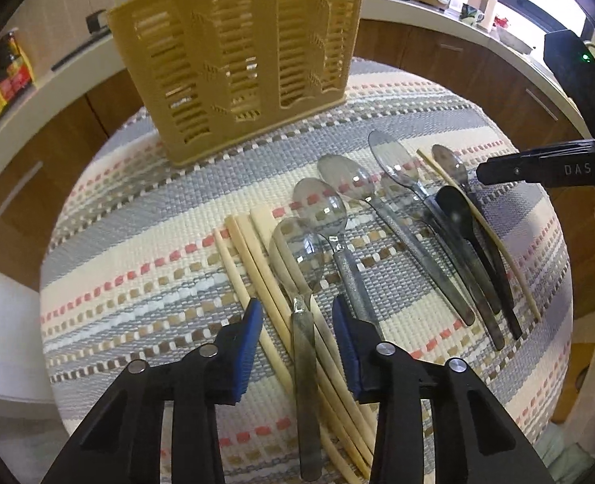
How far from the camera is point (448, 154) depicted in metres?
0.198

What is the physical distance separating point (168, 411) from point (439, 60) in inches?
33.14

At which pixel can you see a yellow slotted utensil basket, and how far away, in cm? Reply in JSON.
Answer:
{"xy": [235, 64], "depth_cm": 12.9}

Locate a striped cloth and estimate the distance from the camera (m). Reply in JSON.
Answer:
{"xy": [140, 227], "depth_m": 0.161}

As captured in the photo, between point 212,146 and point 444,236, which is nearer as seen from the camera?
point 444,236

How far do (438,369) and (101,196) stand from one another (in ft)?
0.897

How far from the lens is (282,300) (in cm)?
14.1

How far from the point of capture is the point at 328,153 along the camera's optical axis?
0.626 feet

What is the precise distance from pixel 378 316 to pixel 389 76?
29.9 centimetres

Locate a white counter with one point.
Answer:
[41, 100]

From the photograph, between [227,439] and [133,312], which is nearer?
[227,439]

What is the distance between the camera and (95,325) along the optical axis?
12.8cm

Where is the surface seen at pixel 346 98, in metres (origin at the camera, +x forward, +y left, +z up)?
(0.226, -0.053, 0.154)

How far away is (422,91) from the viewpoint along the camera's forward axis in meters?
0.248

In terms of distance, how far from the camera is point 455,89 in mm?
599

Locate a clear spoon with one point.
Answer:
(301,275)

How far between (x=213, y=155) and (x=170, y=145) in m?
0.039

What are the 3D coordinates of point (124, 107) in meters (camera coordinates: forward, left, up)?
(0.226, 0.229, 0.179)

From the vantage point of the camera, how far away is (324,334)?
134 millimetres

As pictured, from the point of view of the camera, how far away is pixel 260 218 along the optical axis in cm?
16.2

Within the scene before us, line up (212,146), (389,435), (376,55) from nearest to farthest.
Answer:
(389,435) < (212,146) < (376,55)
